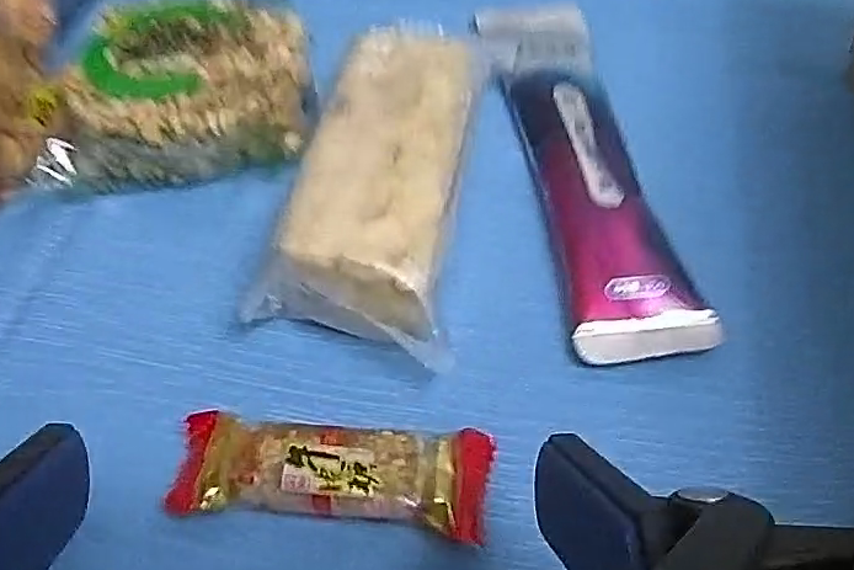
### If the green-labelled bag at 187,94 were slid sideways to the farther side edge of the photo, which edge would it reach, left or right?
Right.

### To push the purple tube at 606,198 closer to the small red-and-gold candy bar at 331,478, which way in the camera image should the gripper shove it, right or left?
Left.

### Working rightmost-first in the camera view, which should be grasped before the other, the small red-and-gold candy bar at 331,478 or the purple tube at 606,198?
The purple tube.

